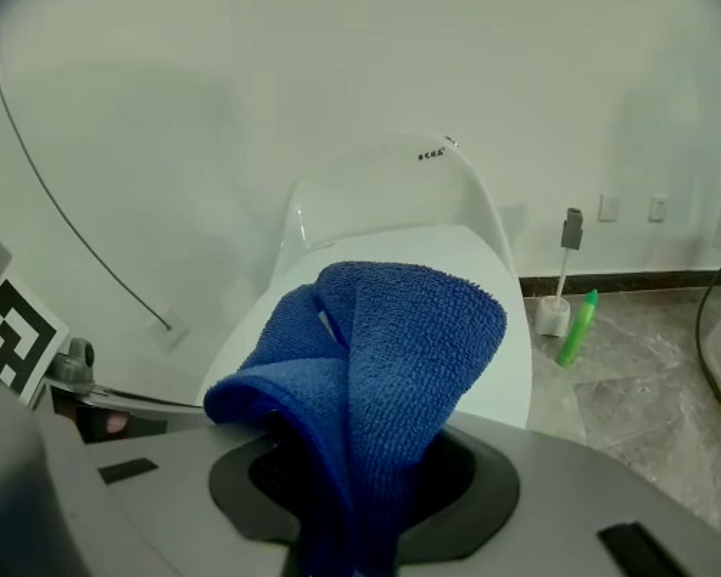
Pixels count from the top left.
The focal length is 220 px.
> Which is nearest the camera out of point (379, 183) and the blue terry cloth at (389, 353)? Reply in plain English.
Should be the blue terry cloth at (389, 353).
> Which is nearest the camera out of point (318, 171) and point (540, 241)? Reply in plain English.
Should be point (318, 171).
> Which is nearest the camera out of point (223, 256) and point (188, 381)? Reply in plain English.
Should be point (188, 381).
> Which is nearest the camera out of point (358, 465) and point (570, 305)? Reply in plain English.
Should be point (358, 465).
